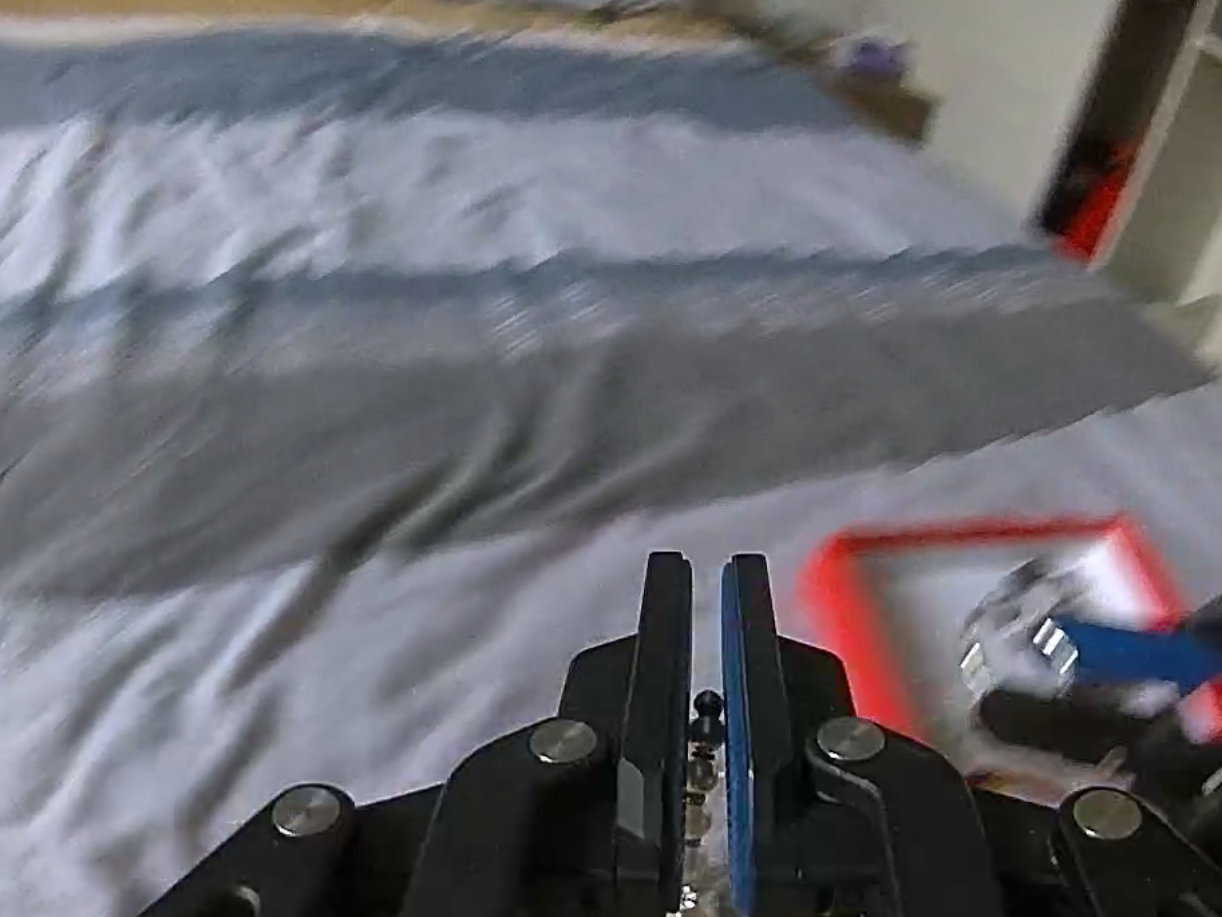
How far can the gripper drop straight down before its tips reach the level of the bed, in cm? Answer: 19.9
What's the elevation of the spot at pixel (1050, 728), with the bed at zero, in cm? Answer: 15.5
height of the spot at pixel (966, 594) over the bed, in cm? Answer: 0.0
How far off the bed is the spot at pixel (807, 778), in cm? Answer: 22.6
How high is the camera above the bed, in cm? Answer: 29.8
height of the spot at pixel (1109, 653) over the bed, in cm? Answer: 14.7
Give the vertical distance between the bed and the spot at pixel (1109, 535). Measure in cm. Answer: 2.3
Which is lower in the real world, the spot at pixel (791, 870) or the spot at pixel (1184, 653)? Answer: spot at pixel (1184, 653)
